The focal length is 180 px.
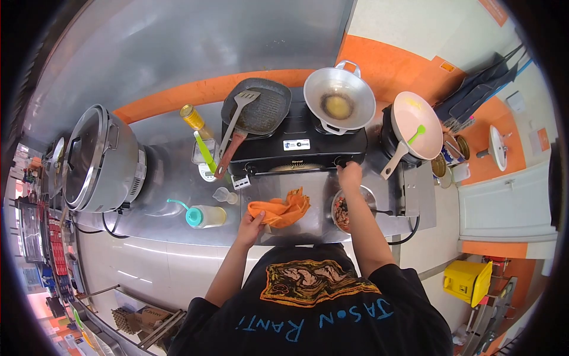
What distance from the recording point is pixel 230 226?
2.402 feet

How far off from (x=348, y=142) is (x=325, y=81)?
266 millimetres

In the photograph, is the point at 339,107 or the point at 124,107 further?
the point at 124,107

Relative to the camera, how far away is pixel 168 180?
0.85m

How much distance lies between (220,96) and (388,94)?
1030mm

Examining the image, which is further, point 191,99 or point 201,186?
point 191,99

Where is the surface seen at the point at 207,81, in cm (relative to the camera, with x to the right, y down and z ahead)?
(-43.0, -57.8, 84.4)

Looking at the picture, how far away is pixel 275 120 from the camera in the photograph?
649 millimetres

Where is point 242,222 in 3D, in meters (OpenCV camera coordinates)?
(-0.137, 0.123, 0.581)

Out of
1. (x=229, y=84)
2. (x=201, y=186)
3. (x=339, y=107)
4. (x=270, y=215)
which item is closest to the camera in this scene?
(x=270, y=215)

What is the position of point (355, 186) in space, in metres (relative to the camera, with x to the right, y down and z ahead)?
(0.223, 0.005, 0.547)

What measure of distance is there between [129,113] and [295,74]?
3.897 feet

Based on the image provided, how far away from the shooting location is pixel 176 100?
0.93m

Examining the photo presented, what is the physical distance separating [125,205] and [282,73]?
42.04 inches

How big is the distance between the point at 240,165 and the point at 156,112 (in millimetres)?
849

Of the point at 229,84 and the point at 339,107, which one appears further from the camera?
the point at 229,84

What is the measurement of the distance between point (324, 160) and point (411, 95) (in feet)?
1.78

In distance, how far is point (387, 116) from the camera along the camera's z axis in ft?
2.14

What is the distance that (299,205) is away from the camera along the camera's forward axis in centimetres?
69.8

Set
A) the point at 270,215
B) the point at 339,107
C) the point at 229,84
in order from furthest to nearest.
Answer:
the point at 229,84 > the point at 339,107 > the point at 270,215

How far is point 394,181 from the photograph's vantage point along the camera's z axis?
77.6cm

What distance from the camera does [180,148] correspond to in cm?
81.1

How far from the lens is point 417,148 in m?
0.66
